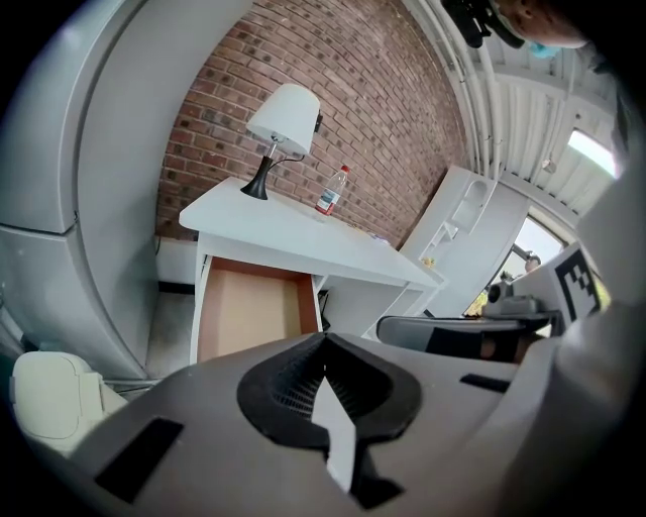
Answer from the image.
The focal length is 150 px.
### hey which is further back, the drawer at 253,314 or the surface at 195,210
the drawer at 253,314

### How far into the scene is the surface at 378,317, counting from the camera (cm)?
81.8 centimetres

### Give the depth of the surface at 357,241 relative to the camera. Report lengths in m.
0.640 metres

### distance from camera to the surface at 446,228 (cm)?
151.7 centimetres

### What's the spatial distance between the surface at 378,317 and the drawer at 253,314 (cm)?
69.1 centimetres

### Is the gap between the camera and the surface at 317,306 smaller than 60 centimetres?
yes

